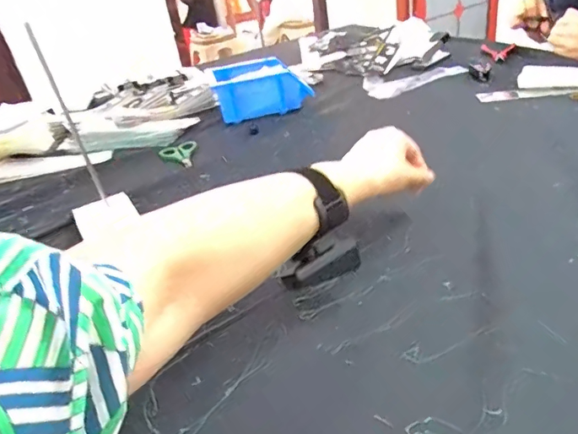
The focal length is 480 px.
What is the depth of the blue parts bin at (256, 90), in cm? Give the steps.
Edge pixels: (219, 109), (313, 90)
Actual size ≈ 18.5 cm
Apparent size = √((313 − 219)² + (109 − 90)²) = 96 px
Depth = focal length × actual size / apparent size = 480 × 18.5 / 96 = 92.5 cm
